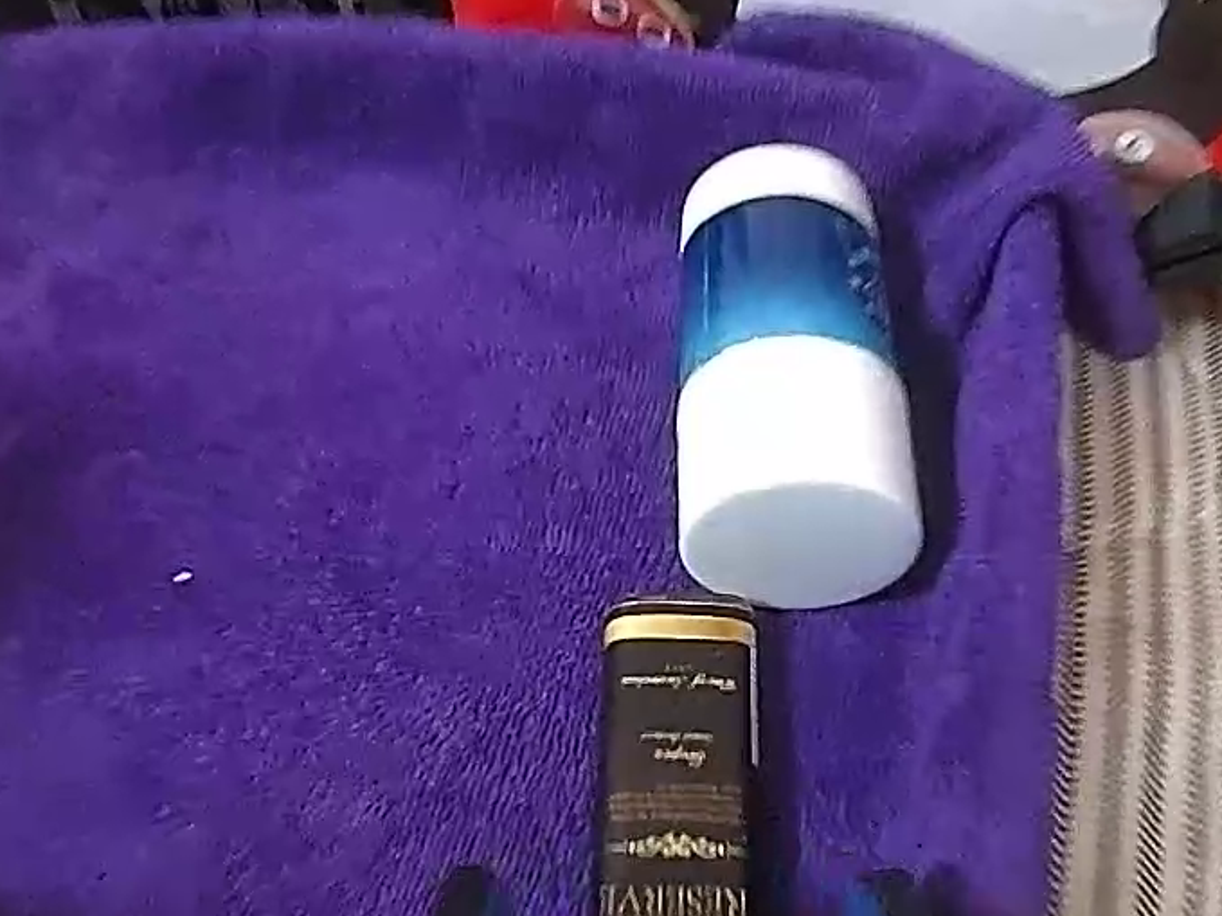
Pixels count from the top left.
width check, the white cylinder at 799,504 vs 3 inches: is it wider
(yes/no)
no

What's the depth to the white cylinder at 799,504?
Around 6.0 inches.

